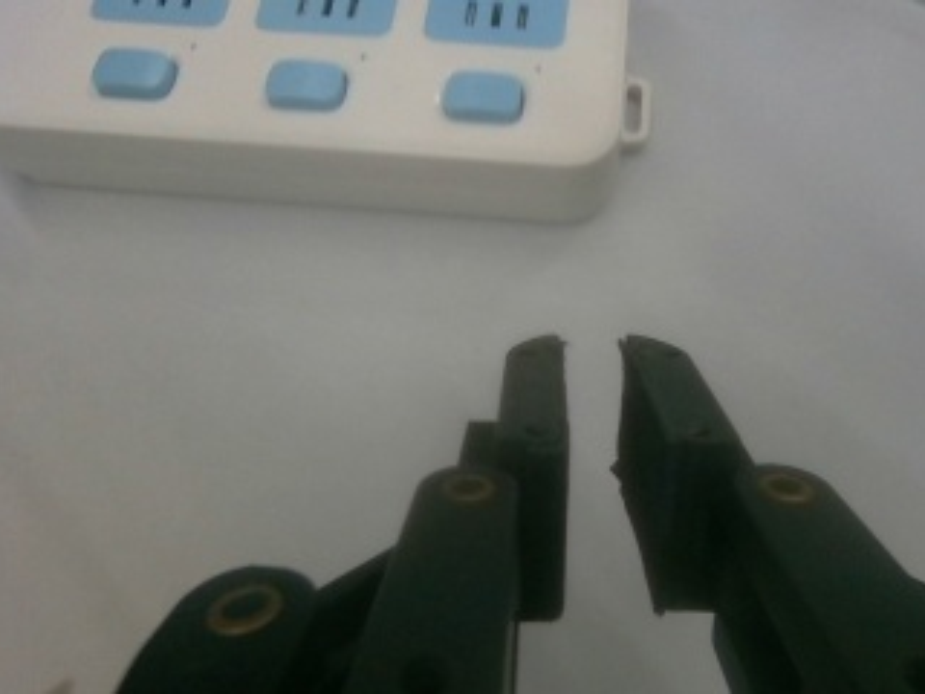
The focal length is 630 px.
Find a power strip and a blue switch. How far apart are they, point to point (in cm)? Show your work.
Power strip: at (458, 108), depth: about 14.7 cm
Blue switch: at (134, 70), depth: about 14.8 cm
Offset across the image: about 7.8 cm
Depth offset = 14.8 - 14.7 = 0.1 cm
Total distance = sqrt(offset across the image^2 + depth offset^2) = sqrt(7.8^2 + 0.1^2) = 7.8 cm
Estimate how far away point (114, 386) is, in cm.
15.9
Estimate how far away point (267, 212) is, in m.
0.173
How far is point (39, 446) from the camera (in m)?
0.154
